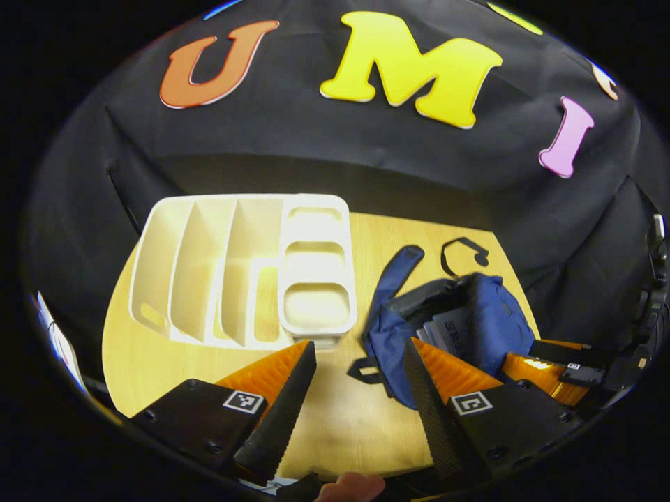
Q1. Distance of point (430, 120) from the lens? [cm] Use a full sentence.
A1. In this image, the depth of point (430, 120) is roughly 33.7 centimeters.

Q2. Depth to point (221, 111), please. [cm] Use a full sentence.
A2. Relative to the camera, point (221, 111) sits at a depth of 32.9 centimeters.

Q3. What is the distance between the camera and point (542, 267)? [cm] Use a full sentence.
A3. From the lens, point (542, 267) is about 43.0 centimeters away.

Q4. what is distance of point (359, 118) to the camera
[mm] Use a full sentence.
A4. The distance from the camera to point (359, 118) is 354 millimeters.

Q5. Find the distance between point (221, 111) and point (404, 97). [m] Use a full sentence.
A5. The Euclidean distance from point (221, 111) to point (404, 97) measures 0.369 meters.

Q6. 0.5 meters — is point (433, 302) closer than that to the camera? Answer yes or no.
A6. Yes.

